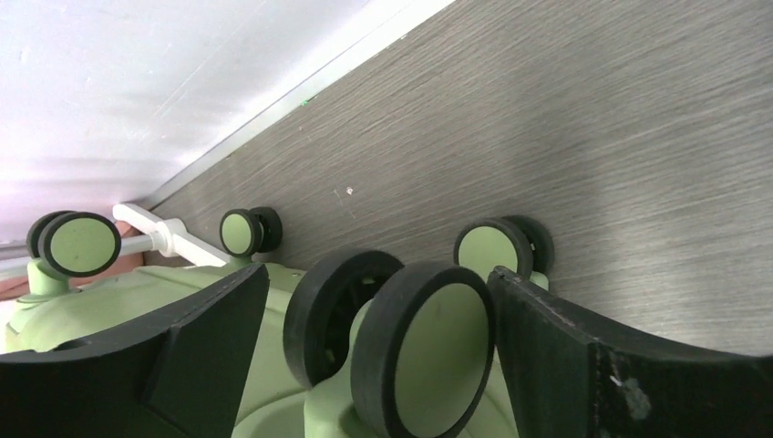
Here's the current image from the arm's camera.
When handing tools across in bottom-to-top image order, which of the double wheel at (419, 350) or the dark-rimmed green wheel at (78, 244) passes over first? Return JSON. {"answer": "the double wheel"}
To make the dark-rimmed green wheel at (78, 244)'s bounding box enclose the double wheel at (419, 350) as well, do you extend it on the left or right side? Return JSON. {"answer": "right"}
